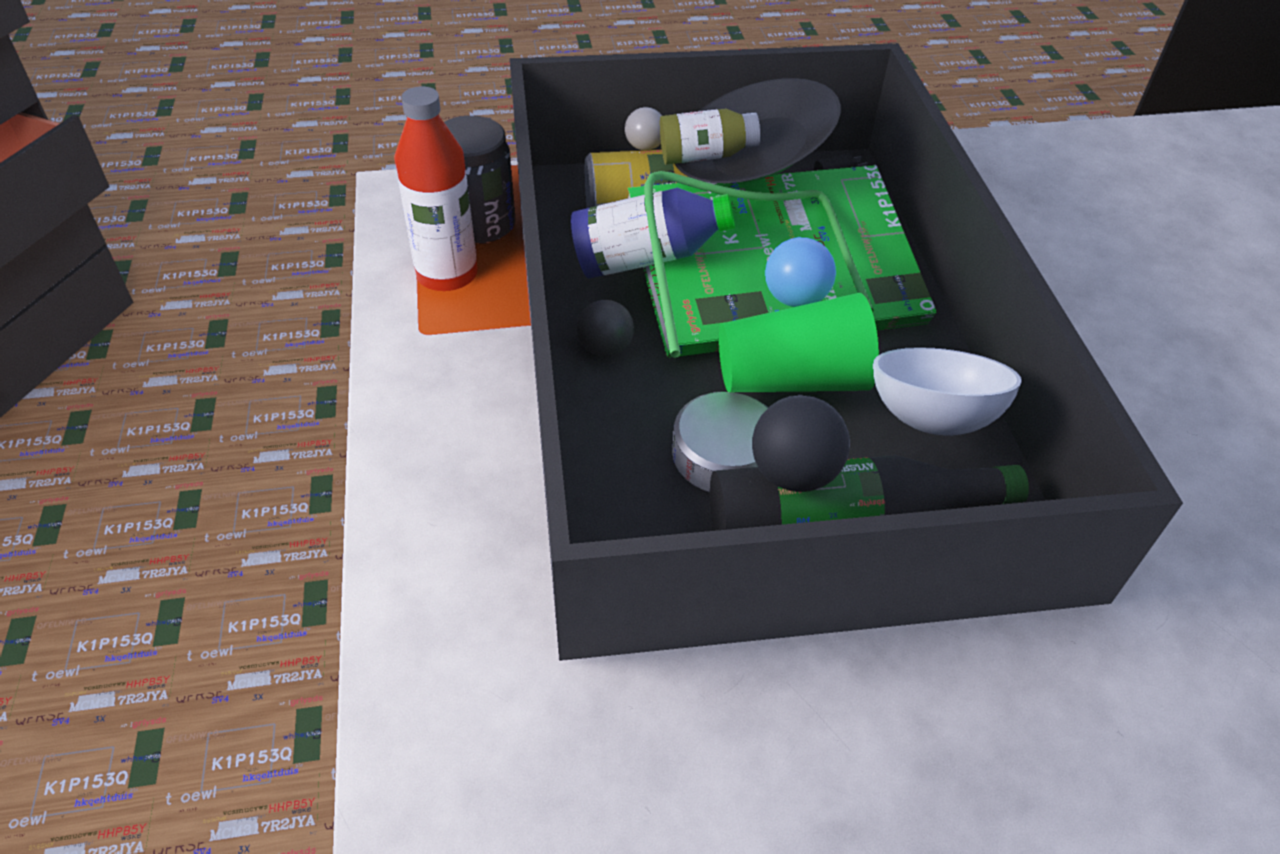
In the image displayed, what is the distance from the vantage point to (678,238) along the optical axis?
2.733 feet

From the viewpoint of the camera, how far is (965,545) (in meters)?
0.630

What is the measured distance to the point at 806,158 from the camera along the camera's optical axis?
1084 millimetres

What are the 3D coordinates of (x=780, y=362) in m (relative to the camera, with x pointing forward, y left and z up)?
(0.767, -0.109, 0.050)

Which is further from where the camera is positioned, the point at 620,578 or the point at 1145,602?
the point at 1145,602

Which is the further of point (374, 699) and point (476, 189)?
point (476, 189)

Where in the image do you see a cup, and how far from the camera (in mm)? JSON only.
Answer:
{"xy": [802, 348], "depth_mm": 765}

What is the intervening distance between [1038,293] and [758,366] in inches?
8.73

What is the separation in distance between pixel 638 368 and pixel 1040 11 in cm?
297.1

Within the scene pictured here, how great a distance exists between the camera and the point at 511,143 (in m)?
2.606

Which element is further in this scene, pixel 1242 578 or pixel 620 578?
pixel 1242 578

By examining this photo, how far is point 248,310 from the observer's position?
2.145 m

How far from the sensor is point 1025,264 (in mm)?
783

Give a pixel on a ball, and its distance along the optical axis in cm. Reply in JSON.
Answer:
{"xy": [644, 128], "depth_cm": 93.9}

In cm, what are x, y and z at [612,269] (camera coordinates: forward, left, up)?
(85.9, 2.4, 13.7)

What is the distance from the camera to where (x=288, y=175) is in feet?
8.146

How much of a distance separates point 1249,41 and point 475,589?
1.755 metres

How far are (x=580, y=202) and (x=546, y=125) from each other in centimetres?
9.0

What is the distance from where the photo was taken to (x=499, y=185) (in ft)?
3.050
